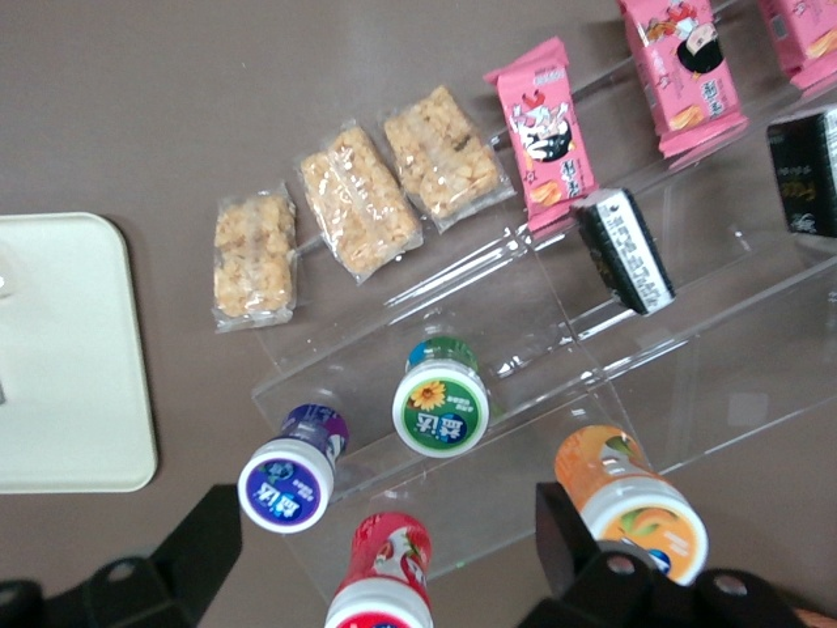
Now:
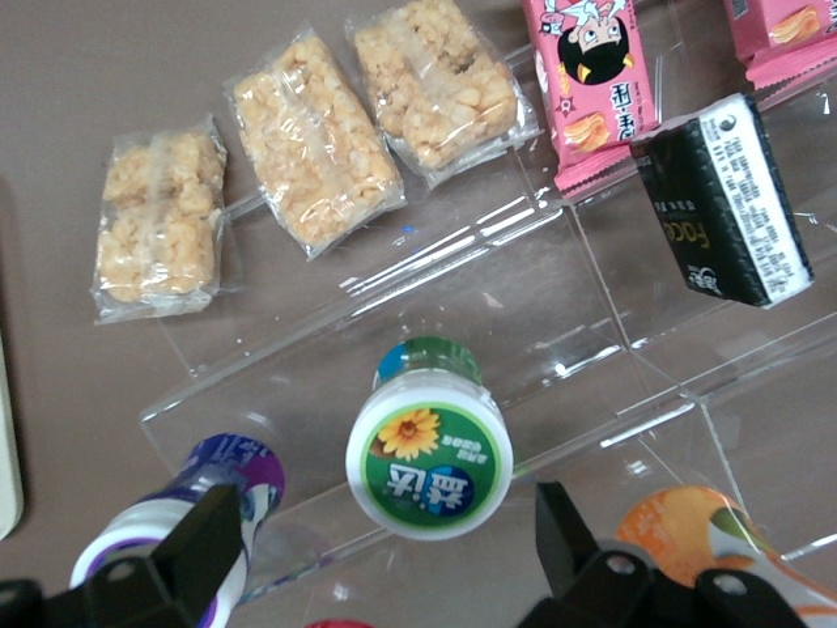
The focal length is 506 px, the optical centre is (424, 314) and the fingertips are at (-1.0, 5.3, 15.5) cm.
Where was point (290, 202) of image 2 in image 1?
[344, 244]
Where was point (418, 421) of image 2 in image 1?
[433, 388]
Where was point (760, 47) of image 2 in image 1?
[664, 131]
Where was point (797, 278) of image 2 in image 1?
[663, 297]
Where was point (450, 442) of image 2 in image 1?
[452, 400]
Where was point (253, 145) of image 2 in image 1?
[315, 204]
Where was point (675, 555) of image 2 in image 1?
[581, 461]
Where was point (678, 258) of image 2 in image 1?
[604, 281]
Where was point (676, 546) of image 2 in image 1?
[583, 457]
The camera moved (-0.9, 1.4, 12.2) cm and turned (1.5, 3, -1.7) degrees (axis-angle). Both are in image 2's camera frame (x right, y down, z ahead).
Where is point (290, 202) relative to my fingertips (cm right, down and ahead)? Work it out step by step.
Same point in image 1: (344, 244)
Lens distortion: small
Without the rotation = (344, 244) rotated by (-1.5, -3, 1.7) degrees = (319, 254)
Shift in y = 254 - 202 = 52 px
Pixels from centre = 254 - 314 = -60 px
Depth = (focal length × move down - pixels from centre × move ahead) / shift = (506 × 1.4 - (-60) × 12.2) / 52 = (708.4 - (-732)) / 52 = 1440.4 / 52 = 27.7 cm
Right of the camera = (x - centre x) × depth / focal length = (290 - 424) × 27.7 / 506 = -7.3 cm
Down from the camera = (y - centre y) × depth / focal length = (202 - 314) × 27.7 / 506 = -6.1 cm
Offset = (right, down, depth) - fingertips = (-7.3, -6.1, 27.7) - (-1.0, 5.3, 15.5) = (-6.3, -11.4, 12.2) cm
If I closed now, would that point be between the fingertips? no
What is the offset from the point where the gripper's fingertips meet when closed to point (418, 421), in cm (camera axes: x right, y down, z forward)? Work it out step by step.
Same point in image 1: (433, 388)
Lens distortion: small, but there's too little parallax to triangulate reliably
Depth by eye ≈ 16.2 cm
Right of the camera = (x - centre x) × depth / focal length = (418 - 424) × 16.2 / 506 = -0.2 cm
Down from the camera = (y - centre y) × depth / focal length = (421 - 314) × 16.2 / 506 = 3.4 cm
Offset = (right, down, depth) - fingertips = (-0.2, 3.4, 16.2) - (-1.0, 5.3, 15.5) = (0.8, -1.9, 0.7) cm
If I closed now, would that point be between the fingertips? maybe
